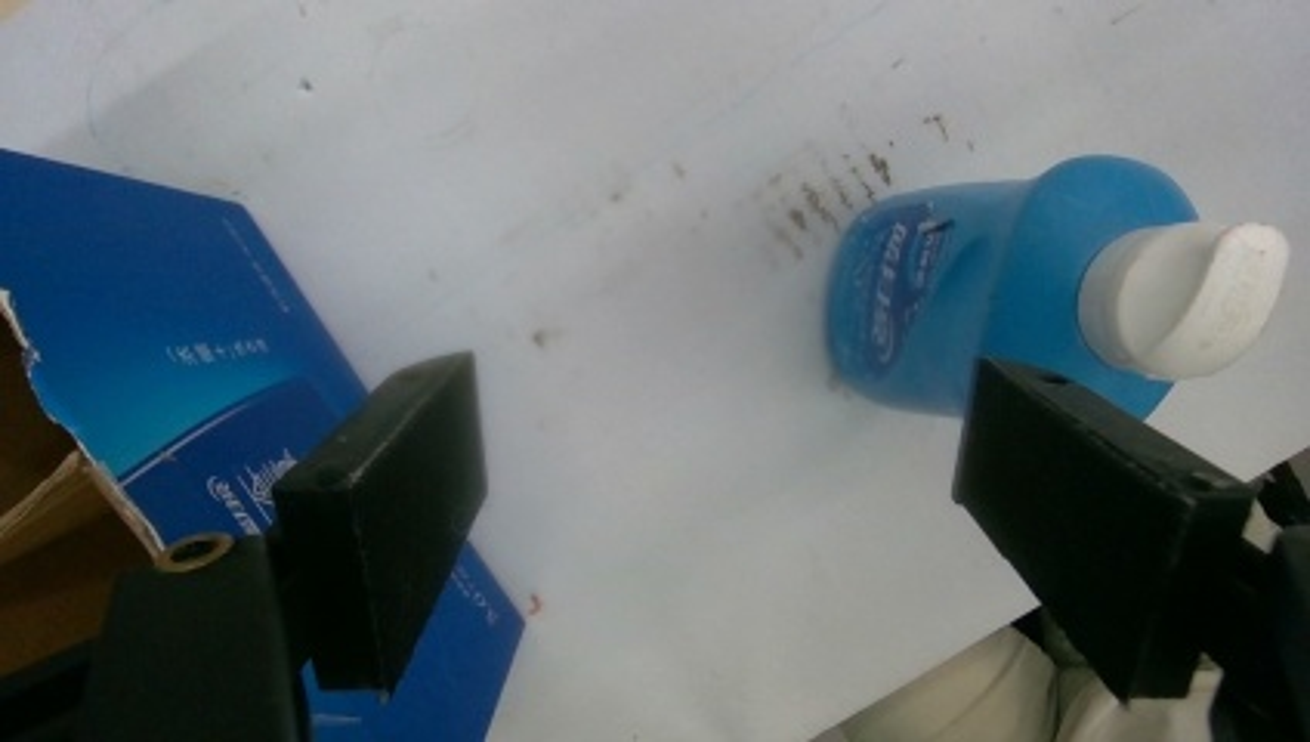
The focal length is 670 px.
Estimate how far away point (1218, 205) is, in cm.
32.2
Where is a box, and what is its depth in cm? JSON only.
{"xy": [180, 381], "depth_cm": 20.5}
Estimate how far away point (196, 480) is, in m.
0.19
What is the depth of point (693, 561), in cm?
34.1
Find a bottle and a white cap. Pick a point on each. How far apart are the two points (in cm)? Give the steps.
Bottle: at (1061, 270), depth ≈ 15.5 cm
White cap: at (1184, 279), depth ≈ 13.1 cm
Offset across the image ≈ 1.1 cm
Depth offset = 15.5 − 13.1 = 2.4 cm
Straight-line distance = √(offset across the image² + depth offset²) = √(1.1² + 2.4²) = 2.6 cm
